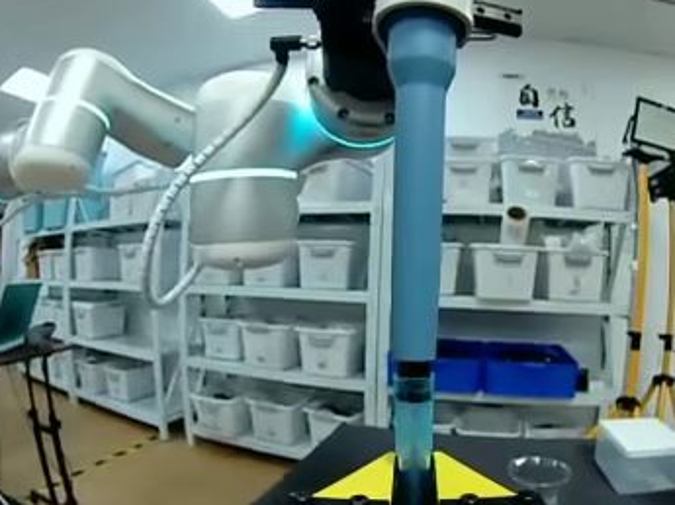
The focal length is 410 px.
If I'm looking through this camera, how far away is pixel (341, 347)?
The estimated depth of pixel (341, 347) from the camera is 6.3ft.
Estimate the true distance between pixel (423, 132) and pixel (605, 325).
Measured point to point, pixel (423, 132) and pixel (605, 325) are 7.5ft apart.
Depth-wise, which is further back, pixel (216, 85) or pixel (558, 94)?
Between pixel (216, 85) and pixel (558, 94), the one lying at greater depth is pixel (558, 94).
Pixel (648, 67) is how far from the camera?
Measured from the camera, pixel (648, 67) is 6.3ft away.
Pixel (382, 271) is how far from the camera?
The estimated depth of pixel (382, 271) from the camera is 6.2ft.
